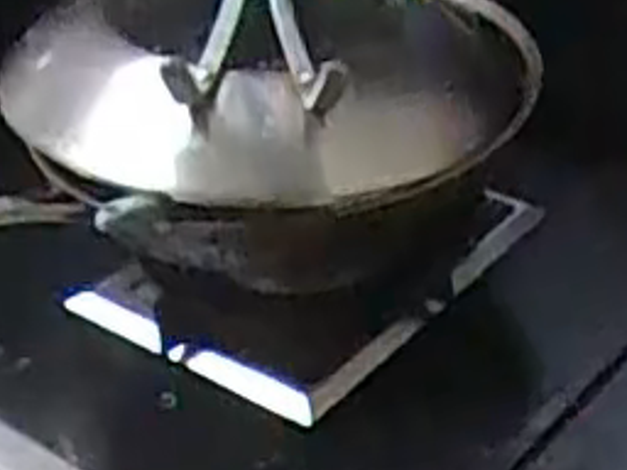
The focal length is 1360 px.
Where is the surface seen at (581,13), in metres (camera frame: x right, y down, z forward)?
(0.190, -0.156, 0.979)

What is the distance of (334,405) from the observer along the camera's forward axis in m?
0.837

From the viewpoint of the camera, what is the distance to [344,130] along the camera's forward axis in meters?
0.773

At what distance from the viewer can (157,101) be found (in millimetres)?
764

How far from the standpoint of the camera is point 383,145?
0.772 m

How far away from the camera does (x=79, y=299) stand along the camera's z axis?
96.7 centimetres

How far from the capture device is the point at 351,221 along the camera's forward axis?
0.796m

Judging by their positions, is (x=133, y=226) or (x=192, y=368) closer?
(x=133, y=226)

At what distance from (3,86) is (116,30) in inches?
4.40

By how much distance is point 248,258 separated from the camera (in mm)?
841

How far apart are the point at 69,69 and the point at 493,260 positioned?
322mm

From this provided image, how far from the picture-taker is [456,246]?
2.951 feet

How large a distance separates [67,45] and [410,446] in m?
0.329

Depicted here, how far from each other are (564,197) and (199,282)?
0.933 ft

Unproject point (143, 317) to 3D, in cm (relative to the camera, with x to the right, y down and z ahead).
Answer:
(-11.8, 5.7, 94.5)

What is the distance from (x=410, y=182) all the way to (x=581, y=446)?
192mm

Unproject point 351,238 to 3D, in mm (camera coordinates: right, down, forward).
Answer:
(23, 3, 821)

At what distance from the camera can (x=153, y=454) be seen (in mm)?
845

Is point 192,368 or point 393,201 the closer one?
point 393,201

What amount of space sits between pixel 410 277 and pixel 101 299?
0.219m
